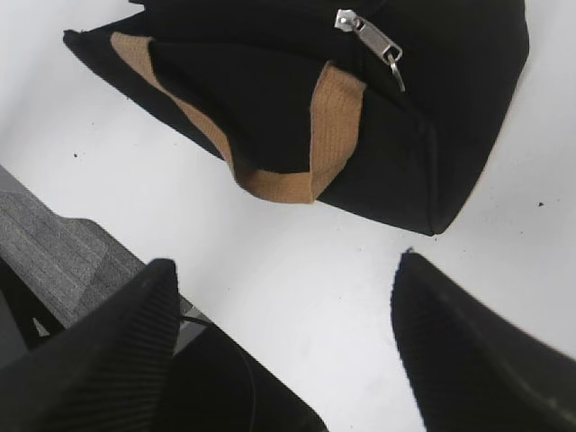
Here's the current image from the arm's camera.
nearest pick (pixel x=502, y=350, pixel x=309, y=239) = Pixel x=502, y=350.
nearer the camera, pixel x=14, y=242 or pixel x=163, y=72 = Pixel x=163, y=72.
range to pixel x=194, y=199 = 0.439 metres.
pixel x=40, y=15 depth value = 0.538 metres.
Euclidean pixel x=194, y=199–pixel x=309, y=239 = 0.126 metres.
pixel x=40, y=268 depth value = 1.598 metres.
